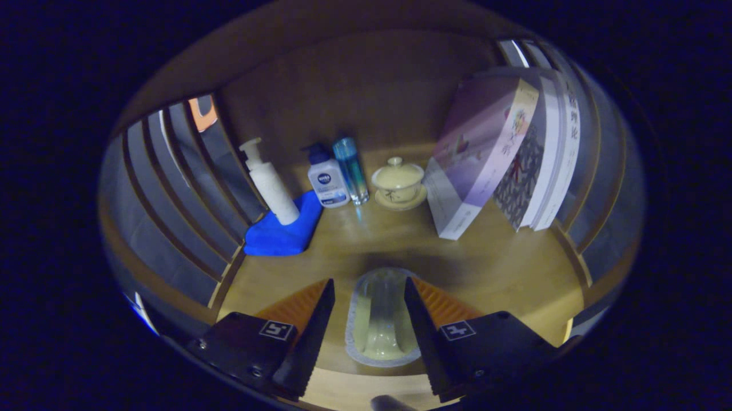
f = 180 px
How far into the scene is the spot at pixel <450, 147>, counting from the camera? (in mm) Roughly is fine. 232 mm or so.
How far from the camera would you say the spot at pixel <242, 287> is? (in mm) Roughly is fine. I'd say 208 mm.
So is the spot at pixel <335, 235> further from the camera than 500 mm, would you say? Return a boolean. False
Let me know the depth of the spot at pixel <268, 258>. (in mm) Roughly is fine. It's roughly 258 mm from the lens.
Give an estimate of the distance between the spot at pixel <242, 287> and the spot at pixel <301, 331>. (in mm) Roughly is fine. I'd say 233 mm.
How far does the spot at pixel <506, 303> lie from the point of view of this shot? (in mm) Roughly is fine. Approximately 127 mm.
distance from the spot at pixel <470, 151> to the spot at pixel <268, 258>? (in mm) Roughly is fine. approx 340 mm
